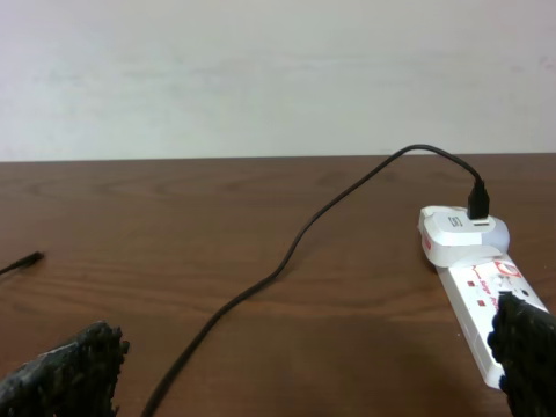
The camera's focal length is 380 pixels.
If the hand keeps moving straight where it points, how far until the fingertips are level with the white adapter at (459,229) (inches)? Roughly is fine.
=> 8 inches
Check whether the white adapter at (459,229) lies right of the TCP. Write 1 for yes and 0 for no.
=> 1
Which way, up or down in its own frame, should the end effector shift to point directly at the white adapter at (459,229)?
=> down
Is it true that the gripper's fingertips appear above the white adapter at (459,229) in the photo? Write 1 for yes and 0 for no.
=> 0
